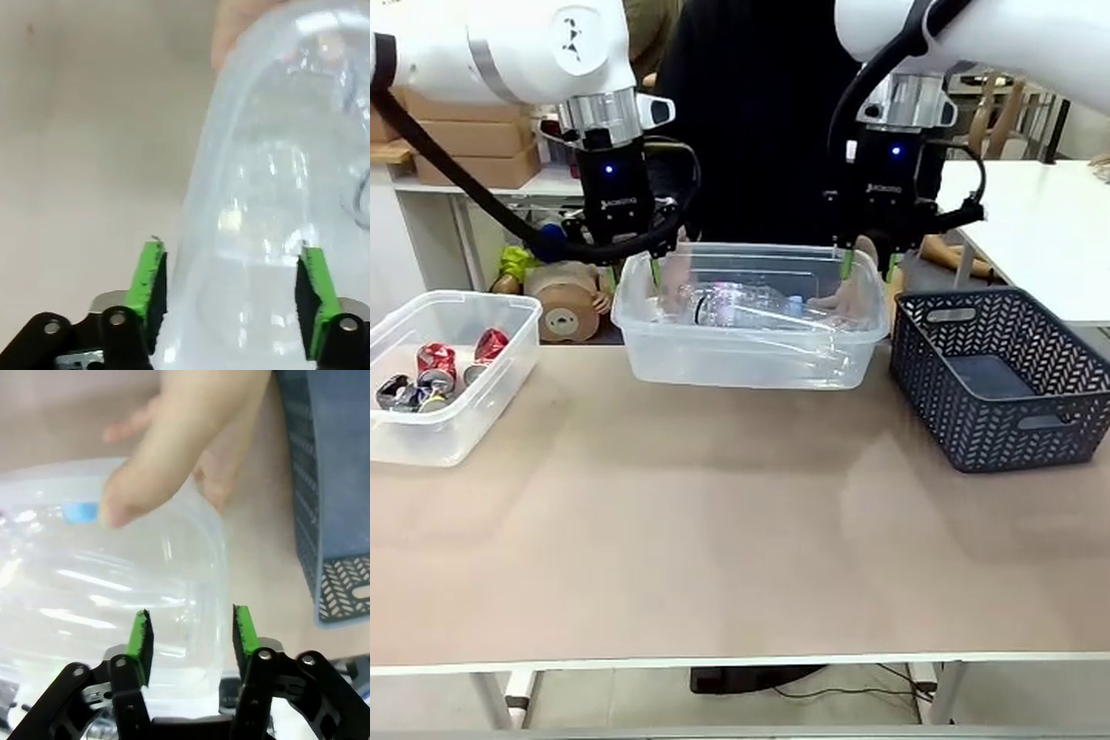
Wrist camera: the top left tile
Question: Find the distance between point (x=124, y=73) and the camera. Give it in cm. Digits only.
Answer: 33

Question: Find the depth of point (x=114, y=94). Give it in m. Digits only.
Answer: 0.34

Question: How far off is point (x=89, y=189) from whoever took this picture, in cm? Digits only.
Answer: 38

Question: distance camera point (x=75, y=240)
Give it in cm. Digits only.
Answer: 41

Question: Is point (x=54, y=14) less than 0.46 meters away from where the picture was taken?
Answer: Yes.

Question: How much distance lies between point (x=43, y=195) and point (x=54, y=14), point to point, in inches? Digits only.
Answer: 7

